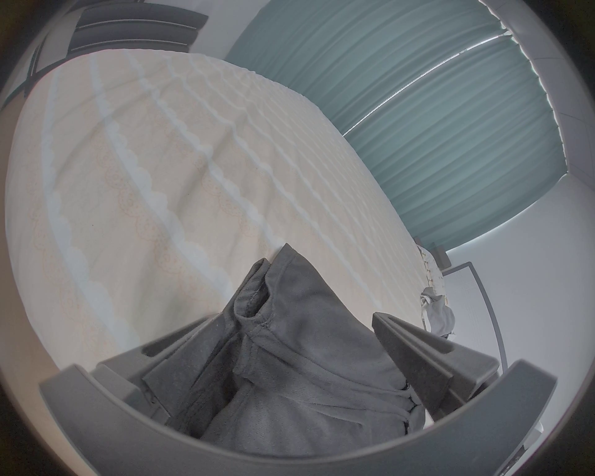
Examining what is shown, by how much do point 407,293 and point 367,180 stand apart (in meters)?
0.59

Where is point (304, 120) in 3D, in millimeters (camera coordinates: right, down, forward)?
(28, -432, 509)

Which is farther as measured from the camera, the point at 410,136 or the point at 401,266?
the point at 410,136

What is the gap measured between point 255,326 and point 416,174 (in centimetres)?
174.2

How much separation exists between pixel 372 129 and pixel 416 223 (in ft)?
3.50

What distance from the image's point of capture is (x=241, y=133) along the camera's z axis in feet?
0.72

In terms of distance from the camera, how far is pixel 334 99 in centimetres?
113.8

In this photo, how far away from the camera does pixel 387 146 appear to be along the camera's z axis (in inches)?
47.72

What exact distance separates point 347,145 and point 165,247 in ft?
3.85

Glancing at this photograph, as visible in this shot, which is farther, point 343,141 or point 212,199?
point 343,141

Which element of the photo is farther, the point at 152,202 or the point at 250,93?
the point at 250,93

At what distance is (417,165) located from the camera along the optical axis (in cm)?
118.3

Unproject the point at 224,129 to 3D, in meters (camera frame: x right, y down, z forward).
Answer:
(-0.104, -0.158, 0.193)

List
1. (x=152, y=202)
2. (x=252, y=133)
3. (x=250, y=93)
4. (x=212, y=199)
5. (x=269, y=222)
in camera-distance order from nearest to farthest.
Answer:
1. (x=152, y=202)
2. (x=212, y=199)
3. (x=269, y=222)
4. (x=252, y=133)
5. (x=250, y=93)

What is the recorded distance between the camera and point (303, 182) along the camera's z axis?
278mm

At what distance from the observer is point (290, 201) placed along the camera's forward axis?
0.746 ft

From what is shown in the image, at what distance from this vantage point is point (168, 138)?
12.6cm

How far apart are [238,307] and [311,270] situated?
8.0 cm

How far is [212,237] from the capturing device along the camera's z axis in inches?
5.08

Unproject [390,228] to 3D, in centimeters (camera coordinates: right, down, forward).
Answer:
(42.3, -4.6, 66.4)

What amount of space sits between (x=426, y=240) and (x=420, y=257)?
60.5 centimetres

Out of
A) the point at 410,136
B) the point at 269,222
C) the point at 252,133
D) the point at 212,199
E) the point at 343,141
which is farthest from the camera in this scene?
the point at 410,136

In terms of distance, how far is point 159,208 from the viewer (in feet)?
0.34
